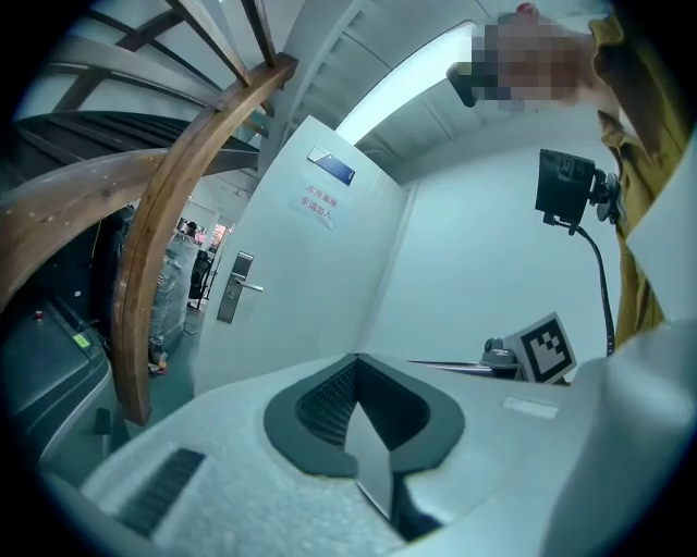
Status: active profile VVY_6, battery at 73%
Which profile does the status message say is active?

The active profile is VVY_6.

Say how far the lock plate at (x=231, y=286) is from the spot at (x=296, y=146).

Approx. 0.775 meters.

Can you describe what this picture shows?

A fisheye view over a gripper shows a pale door with signs on it, curved wooden beams on the left, and a person in a mustard-coloured top on the right.

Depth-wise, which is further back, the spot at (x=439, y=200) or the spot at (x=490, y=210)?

The spot at (x=439, y=200).

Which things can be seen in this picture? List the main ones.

Door, wooden beams, ceiling light, gripper, person, black-and-white marker

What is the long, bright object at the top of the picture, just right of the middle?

A ceiling light

